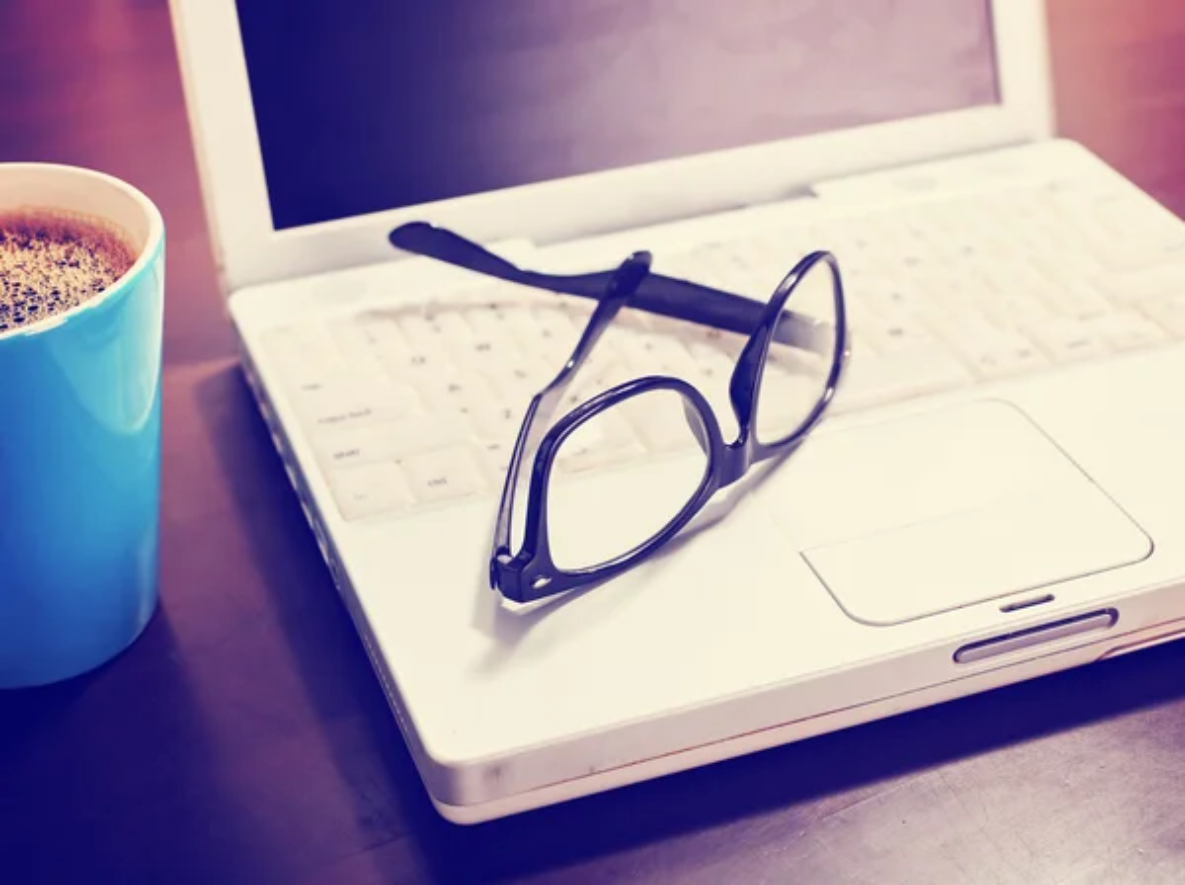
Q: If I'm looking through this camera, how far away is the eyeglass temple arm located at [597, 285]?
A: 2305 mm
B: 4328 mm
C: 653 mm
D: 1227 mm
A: C: 653 mm
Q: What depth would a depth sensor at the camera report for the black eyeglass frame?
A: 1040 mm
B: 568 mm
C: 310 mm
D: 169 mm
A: B: 568 mm
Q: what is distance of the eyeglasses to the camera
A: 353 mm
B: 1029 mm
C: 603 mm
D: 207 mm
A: C: 603 mm
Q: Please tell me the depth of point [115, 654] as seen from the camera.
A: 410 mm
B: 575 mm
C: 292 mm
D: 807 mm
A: B: 575 mm
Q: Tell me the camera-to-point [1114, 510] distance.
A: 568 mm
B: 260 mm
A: A: 568 mm
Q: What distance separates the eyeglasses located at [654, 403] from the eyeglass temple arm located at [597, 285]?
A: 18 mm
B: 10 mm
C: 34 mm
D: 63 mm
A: D: 63 mm
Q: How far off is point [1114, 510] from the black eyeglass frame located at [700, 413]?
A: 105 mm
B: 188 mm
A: A: 105 mm
